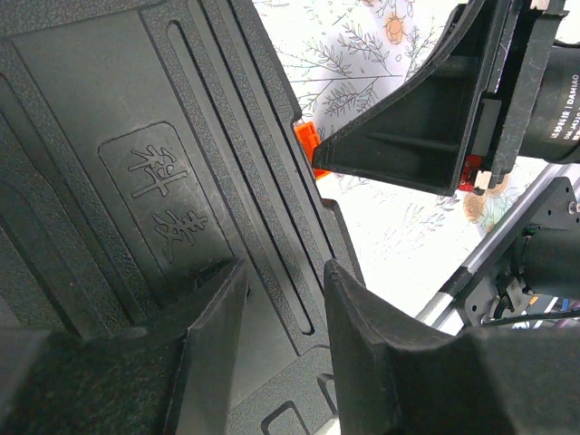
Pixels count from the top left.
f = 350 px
Any idea how far the surface at 167,215 is from the surface at 157,249?
About 1.3 cm
Given the surface at 277,274 and the surface at 443,227, return the one closer to the camera.
The surface at 277,274
Find the distance between the surface at 157,249 and the camera.
About 12.9 cm
Which one's further back, the surface at 209,183 or the surface at 351,382?
The surface at 209,183
From this vantage point, how far off is the surface at 557,308?
About 36.0 cm
does the surface at 167,215 exceed 30 cm in distance from the camera
Return a boolean.
False
Length of the straight line joining the surface at 277,274 and the surface at 443,227?
About 19.8 cm
